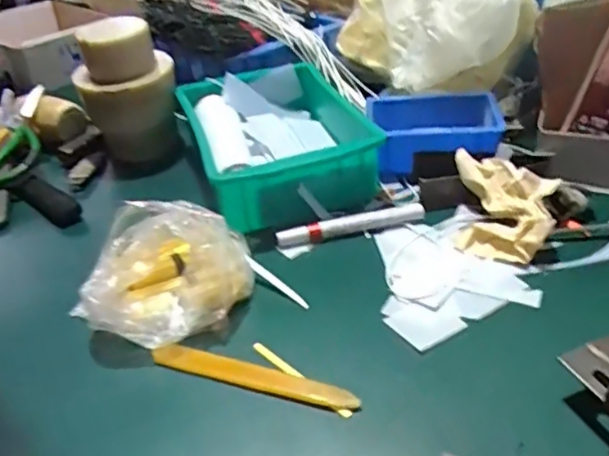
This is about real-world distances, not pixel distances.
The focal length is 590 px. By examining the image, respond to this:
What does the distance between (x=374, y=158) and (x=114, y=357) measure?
0.988ft

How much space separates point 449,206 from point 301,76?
260mm

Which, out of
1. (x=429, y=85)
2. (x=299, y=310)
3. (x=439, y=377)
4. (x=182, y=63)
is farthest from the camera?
(x=182, y=63)

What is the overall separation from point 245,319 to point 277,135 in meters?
0.284

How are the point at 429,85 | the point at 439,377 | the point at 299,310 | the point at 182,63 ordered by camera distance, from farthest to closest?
the point at 182,63, the point at 429,85, the point at 299,310, the point at 439,377

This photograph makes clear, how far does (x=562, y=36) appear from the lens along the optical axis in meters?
0.550

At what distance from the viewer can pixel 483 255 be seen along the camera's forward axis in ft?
1.717

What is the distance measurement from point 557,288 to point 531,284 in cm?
2.0

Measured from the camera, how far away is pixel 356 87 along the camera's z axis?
2.548 feet

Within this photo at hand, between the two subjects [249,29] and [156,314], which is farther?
[249,29]

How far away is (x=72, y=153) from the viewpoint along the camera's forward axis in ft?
2.317

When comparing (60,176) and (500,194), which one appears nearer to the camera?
(500,194)

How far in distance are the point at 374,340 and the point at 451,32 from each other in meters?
0.369

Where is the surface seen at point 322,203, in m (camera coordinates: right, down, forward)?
(0.019, -0.025, 0.597)

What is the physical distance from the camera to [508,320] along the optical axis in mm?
463

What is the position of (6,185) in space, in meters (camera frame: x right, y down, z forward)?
(-0.321, -0.045, 0.637)

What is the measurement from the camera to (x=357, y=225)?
1.855 feet

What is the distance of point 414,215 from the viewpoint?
56.9 cm

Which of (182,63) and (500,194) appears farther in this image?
(182,63)

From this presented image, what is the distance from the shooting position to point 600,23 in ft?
1.761

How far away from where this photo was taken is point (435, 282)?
503 millimetres

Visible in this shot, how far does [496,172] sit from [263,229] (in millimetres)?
235

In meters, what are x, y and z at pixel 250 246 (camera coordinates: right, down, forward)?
(-0.051, 0.017, 0.557)
